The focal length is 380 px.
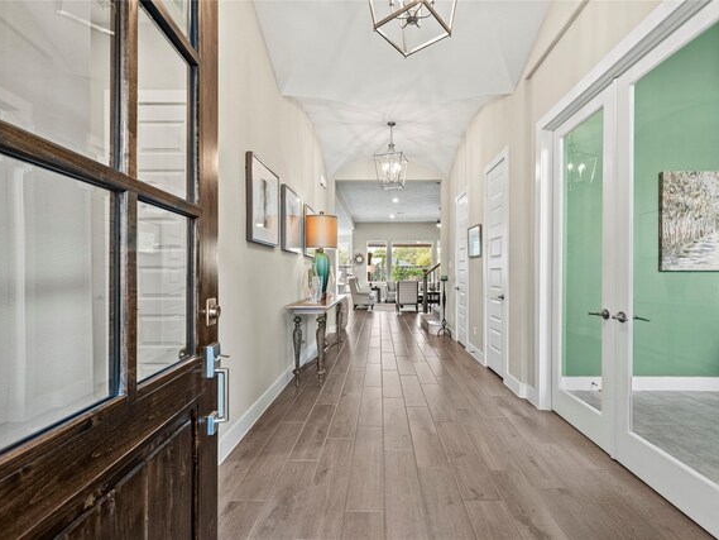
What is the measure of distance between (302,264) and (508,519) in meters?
3.49

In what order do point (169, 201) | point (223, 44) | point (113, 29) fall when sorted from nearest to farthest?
1. point (113, 29)
2. point (169, 201)
3. point (223, 44)

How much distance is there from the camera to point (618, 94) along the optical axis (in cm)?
210

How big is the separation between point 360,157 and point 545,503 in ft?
18.5

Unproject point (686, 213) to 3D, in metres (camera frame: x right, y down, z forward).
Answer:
(1.55, -0.27, 1.74)

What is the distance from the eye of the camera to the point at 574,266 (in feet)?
8.69

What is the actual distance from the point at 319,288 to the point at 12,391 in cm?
368

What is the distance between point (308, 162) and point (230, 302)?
308cm

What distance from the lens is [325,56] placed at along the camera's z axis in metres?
3.41

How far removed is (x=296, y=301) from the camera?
4264mm

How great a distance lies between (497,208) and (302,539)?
340 cm

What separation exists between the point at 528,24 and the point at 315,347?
4.04 meters

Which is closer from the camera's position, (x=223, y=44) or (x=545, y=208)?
(x=223, y=44)

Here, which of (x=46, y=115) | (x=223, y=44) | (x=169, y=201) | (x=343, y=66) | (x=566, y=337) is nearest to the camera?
(x=46, y=115)

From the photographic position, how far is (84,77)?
0.68 m

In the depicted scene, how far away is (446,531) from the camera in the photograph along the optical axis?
158 cm

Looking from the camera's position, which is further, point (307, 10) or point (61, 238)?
point (307, 10)

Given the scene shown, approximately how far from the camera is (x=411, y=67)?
3586 millimetres

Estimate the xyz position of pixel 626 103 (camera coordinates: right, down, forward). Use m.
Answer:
(1.47, -0.92, 2.03)

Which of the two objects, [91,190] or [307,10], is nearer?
[91,190]

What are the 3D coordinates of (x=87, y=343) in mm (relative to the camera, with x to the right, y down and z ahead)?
(-475, 128, 693)

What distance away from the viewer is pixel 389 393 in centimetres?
338

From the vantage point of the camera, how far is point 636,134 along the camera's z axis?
1992mm
